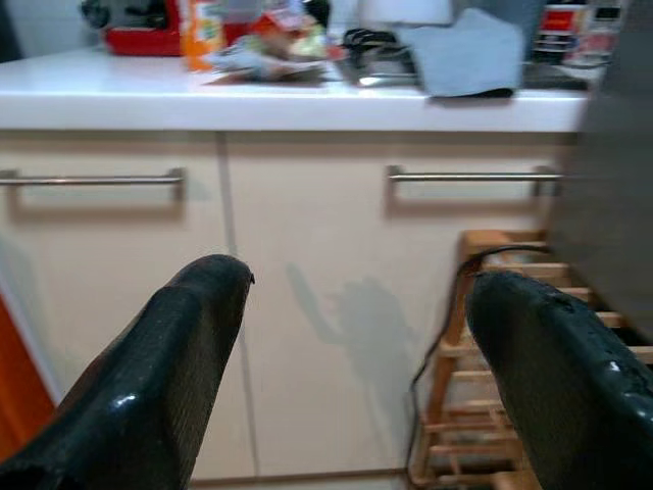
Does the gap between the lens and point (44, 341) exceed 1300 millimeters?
No.
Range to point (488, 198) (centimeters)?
48.0 centimeters.
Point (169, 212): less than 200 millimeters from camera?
No.
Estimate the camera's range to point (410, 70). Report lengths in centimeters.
49.0 centimeters.
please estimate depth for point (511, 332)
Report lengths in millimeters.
85 millimeters.
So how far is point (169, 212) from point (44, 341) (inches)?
11.1 inches.
